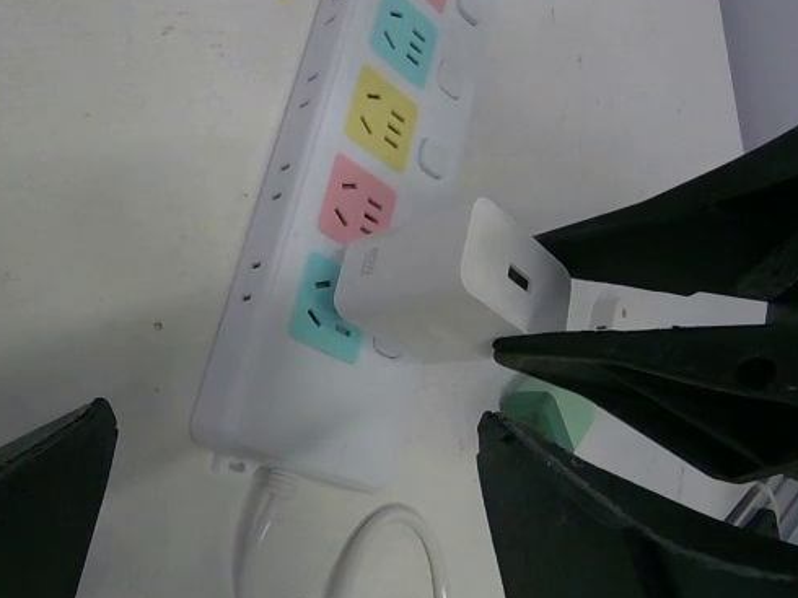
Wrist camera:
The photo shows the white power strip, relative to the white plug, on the left.
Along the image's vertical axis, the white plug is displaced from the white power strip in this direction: up.
